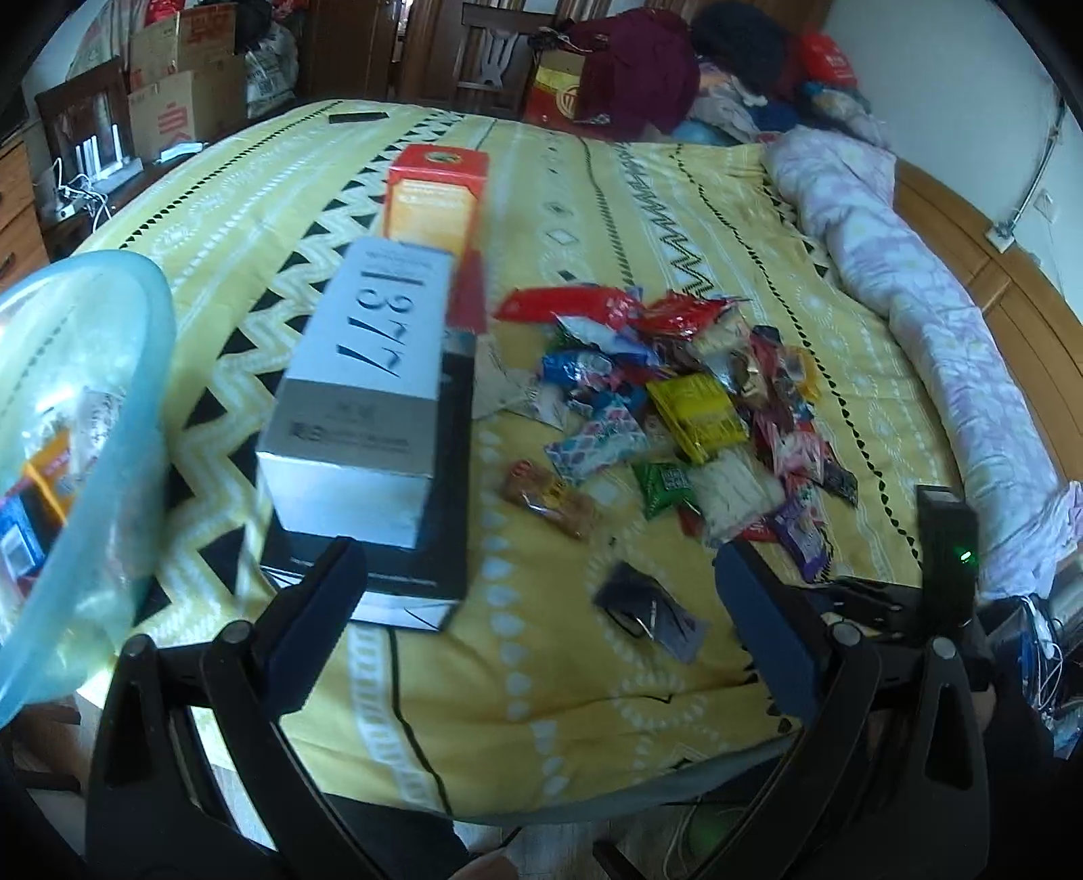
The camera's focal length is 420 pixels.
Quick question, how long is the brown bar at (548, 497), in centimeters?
7.0
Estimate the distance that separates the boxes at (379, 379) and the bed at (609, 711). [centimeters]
22.7
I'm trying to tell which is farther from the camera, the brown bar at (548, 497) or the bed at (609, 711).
brown bar
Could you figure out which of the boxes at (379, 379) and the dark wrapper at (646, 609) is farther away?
dark wrapper
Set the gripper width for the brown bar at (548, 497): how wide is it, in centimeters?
3.0
